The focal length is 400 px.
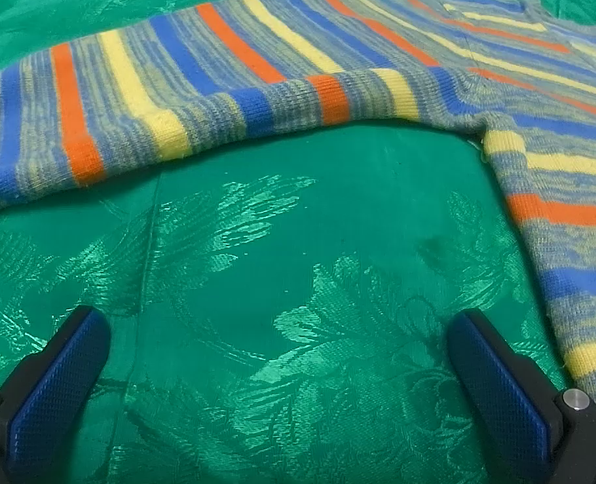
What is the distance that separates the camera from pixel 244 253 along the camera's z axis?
4.33 inches

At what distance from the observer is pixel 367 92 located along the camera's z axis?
14.0 cm

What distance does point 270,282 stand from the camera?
0.10 m

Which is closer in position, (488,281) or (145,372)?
(145,372)

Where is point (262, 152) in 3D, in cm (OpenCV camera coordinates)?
(-1.2, -2.9, 13.2)

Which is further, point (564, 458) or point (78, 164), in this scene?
point (78, 164)

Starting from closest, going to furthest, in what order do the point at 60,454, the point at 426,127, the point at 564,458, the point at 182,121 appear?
the point at 564,458, the point at 60,454, the point at 182,121, the point at 426,127

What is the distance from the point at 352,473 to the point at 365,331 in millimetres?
36

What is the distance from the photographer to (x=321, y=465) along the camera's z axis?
8.4 cm

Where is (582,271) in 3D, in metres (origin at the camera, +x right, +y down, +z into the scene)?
(0.093, 0.012, 0.109)

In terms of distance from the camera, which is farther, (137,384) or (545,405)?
(137,384)

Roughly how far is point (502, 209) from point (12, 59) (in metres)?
0.24

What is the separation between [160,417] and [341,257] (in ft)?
0.21

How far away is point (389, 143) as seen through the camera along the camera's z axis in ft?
0.46

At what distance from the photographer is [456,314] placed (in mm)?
107

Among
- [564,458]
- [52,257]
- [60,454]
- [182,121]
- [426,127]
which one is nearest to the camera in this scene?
[564,458]

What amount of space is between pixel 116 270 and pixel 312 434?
0.217 feet

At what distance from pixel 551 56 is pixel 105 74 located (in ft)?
0.88

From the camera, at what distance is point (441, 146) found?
14.3 centimetres

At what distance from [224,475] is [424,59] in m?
0.18

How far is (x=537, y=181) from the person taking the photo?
0.13 m

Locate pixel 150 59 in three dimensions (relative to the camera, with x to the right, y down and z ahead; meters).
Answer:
(-0.065, -0.080, 0.157)

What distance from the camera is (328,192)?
0.407 feet
